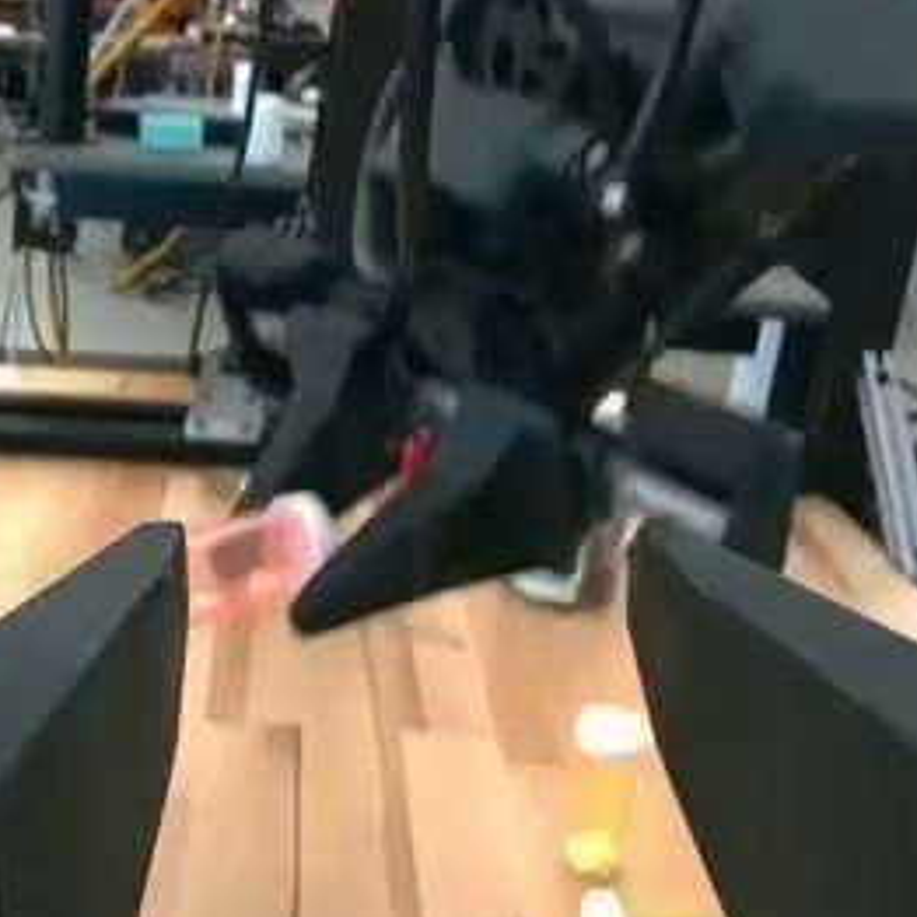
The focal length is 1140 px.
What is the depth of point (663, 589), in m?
0.098
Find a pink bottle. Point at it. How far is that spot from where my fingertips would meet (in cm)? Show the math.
Where the fingertips would meet: pixel (416, 573), depth ~ 11.0 cm
Pink bottle: pixel (250, 558), depth ~ 25.3 cm
Ahead = object depth - fingertip depth = 25.3 - 11.0 = 14.3 cm
Right of the fingertips ~ -2.4 cm
Down from the fingertips ~ 2.2 cm
Total distance = sqrt(ahead**2 + right**2 + down**2) = sqrt(14.3**2 + (-2.4)**2 + 2.2**2) = 14.7 cm
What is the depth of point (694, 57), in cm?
24.7
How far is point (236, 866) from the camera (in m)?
0.414
